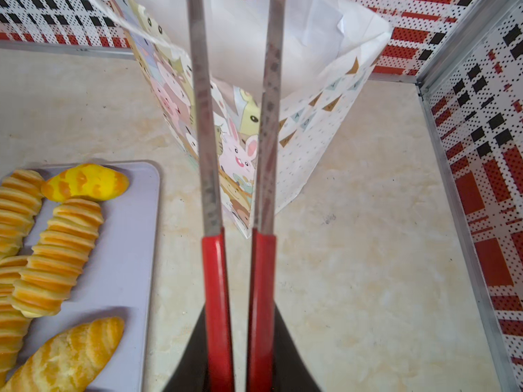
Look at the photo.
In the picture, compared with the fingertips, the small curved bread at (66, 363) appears lower.
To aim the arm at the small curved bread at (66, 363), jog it 7.5 inches left and 8.0 inches down.
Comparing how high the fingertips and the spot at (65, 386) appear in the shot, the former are higher.
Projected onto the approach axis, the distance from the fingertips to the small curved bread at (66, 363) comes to 3.4 inches.
